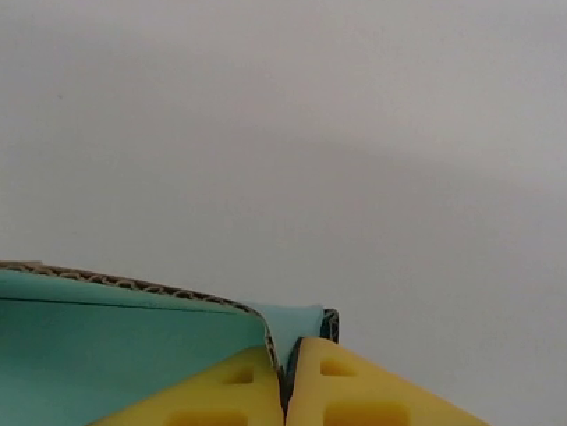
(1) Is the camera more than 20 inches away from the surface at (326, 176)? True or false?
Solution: False.
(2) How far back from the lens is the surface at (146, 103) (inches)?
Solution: 10.4
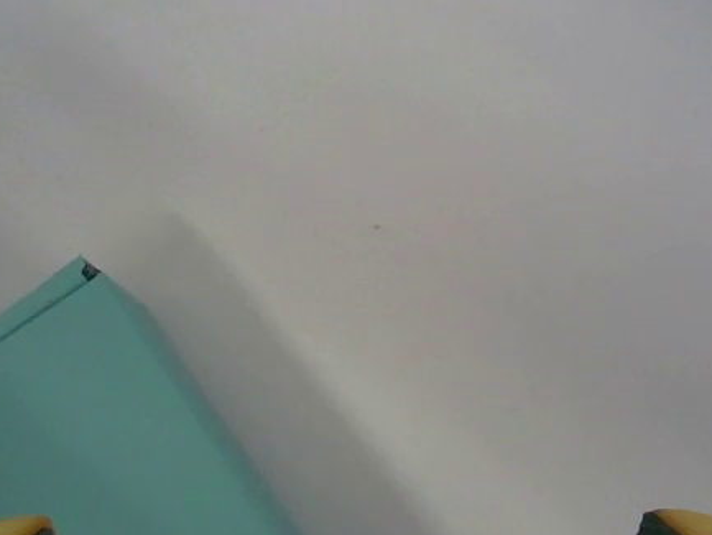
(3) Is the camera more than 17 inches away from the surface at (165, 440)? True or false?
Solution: False.
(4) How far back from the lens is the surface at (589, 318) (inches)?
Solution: 8.5
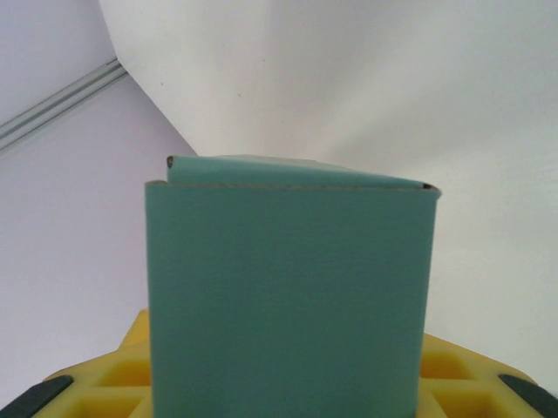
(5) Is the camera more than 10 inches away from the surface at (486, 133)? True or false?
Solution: False.
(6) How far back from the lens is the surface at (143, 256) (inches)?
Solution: 27.9
